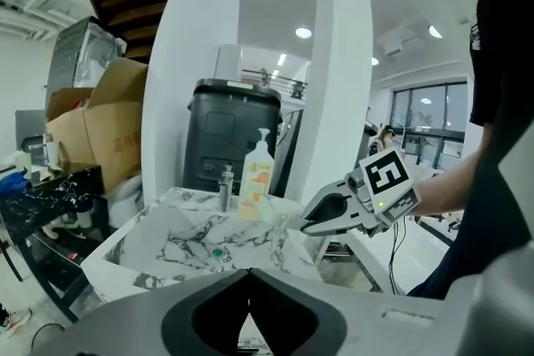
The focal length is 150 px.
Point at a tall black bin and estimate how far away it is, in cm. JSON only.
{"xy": [229, 134], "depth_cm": 80.9}
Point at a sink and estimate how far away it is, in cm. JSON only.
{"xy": [179, 241], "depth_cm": 53.5}
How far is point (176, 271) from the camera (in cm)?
40.0
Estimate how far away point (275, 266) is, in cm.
46.5
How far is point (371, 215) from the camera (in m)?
0.19
